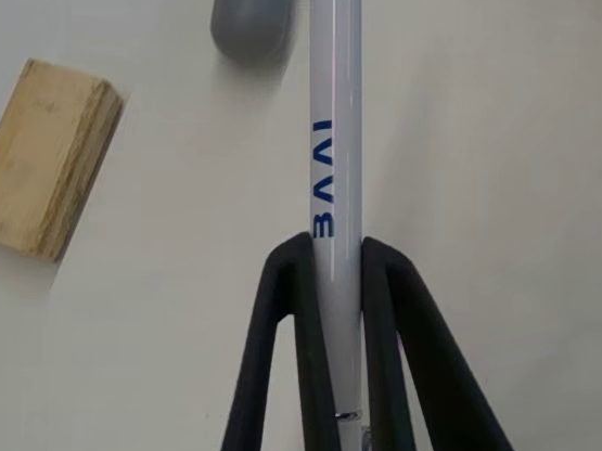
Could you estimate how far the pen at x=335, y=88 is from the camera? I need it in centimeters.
12.6 centimeters, roughly.
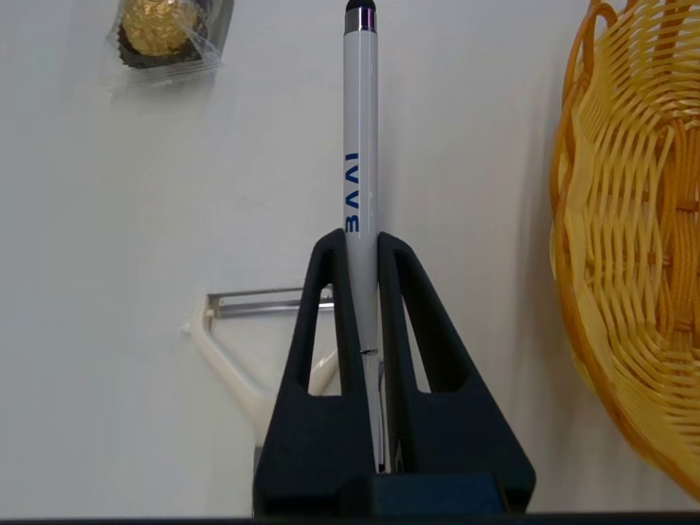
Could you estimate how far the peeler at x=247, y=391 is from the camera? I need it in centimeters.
17.9 centimeters, roughly.
